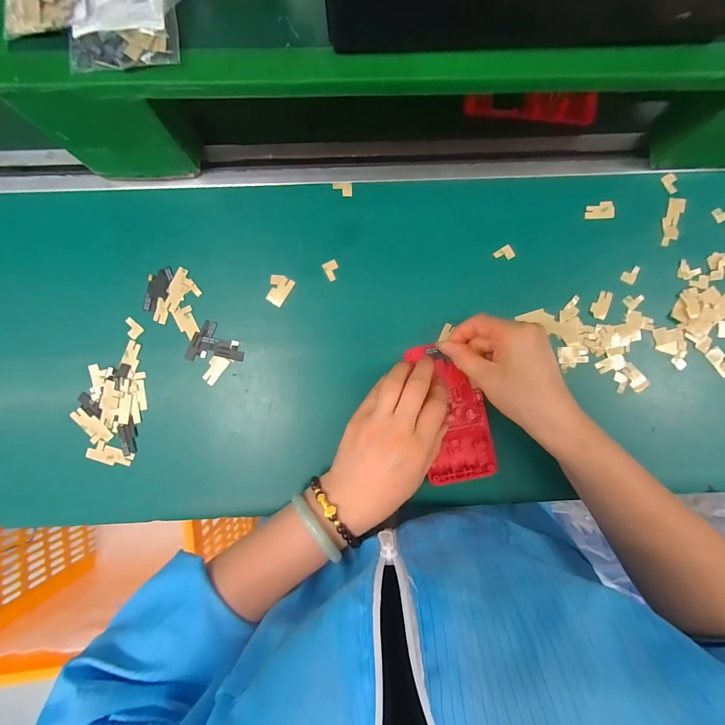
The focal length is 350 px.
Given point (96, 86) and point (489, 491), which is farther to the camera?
point (489, 491)

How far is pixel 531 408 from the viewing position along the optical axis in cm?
26.0

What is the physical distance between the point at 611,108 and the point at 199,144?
38.5 centimetres

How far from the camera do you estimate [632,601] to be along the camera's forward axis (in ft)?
0.654

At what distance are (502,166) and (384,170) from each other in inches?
4.47

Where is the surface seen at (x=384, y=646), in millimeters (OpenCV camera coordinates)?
(10, 135, 166)

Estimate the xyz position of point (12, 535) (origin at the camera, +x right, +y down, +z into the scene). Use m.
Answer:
(-0.756, 0.373, 0.758)

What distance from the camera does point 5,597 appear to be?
72.9 cm

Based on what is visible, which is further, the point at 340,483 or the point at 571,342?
the point at 571,342

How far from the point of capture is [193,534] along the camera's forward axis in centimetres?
64.1

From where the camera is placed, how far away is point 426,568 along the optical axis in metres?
0.212

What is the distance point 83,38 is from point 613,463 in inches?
17.46

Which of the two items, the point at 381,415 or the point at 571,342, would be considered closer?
the point at 381,415

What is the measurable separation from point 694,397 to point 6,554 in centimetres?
119.9

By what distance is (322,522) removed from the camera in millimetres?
258

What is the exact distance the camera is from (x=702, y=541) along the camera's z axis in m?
0.240

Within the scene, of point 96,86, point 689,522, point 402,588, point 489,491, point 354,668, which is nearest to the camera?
point 354,668

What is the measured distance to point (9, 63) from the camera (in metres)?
0.219

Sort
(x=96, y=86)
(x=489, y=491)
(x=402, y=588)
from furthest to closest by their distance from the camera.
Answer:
(x=489, y=491), (x=96, y=86), (x=402, y=588)

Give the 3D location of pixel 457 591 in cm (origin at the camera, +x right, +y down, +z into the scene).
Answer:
(5.5, 13.1, 19.9)

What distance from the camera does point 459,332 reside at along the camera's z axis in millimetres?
300

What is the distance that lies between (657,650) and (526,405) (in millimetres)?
145

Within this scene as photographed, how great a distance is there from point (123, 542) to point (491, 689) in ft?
3.937
